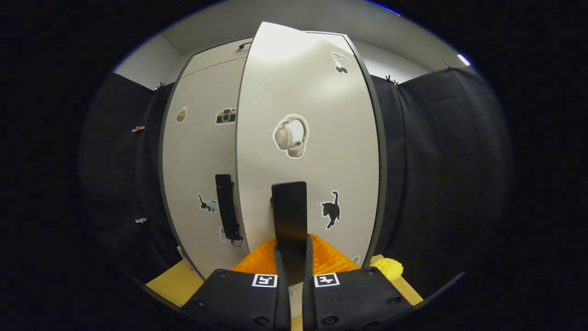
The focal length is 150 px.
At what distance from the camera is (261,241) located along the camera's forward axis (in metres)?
0.12

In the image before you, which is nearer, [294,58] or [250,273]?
[250,273]

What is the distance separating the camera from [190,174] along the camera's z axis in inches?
9.09

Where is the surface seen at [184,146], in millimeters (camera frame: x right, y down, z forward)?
(-216, -50, 229)

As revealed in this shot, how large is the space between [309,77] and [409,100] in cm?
104.2

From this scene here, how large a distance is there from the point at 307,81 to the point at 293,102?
0.04 m

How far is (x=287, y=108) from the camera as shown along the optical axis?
13.2 cm

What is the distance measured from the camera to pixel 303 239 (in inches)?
4.61

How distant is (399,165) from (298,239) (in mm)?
884

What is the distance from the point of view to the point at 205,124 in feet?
0.72

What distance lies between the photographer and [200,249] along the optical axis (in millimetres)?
242

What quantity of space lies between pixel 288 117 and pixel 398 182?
884mm

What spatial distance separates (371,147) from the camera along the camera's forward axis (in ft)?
0.62

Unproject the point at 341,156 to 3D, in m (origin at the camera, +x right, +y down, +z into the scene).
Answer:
(0.055, -0.017, 0.166)

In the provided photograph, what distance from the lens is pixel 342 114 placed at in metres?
0.17

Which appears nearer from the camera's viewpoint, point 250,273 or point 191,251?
point 250,273

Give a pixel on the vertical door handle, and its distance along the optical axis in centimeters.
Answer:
[289, 211], 11.1 centimeters

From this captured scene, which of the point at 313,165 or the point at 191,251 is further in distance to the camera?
the point at 191,251
